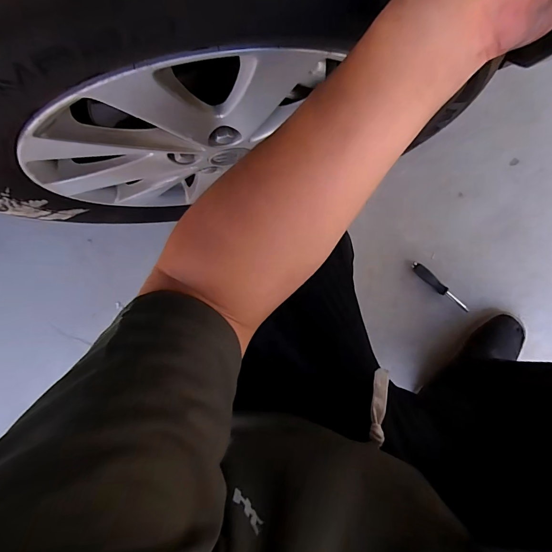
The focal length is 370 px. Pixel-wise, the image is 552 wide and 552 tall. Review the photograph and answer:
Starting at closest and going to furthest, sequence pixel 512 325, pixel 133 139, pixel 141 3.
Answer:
pixel 141 3 < pixel 133 139 < pixel 512 325

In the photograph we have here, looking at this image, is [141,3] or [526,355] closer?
[141,3]

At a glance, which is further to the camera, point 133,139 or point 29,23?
point 133,139

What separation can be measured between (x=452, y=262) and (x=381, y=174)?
0.638m

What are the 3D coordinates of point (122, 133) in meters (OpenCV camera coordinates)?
(-0.158, -0.148, 0.386)

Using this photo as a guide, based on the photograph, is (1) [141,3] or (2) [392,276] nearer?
(1) [141,3]

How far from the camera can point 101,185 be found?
55.6cm

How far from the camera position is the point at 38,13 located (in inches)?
7.83

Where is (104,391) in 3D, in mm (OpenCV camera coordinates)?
(-81, 54, 180)

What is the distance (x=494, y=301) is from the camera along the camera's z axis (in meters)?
0.753

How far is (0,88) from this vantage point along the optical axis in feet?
0.797

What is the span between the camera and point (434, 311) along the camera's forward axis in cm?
77.5

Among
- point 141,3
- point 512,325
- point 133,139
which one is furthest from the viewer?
point 512,325

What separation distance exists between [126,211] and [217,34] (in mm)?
493

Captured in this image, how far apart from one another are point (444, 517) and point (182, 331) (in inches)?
11.34

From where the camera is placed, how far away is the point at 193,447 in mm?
180

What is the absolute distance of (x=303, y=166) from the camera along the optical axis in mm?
225

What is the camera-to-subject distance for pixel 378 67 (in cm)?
19.6

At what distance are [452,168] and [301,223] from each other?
69.7 centimetres

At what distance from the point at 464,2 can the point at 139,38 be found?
179 mm

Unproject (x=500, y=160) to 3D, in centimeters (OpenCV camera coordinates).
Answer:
(49.5, -25.4, 77.4)

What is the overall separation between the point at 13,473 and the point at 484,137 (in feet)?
3.022

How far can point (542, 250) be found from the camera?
0.754 meters
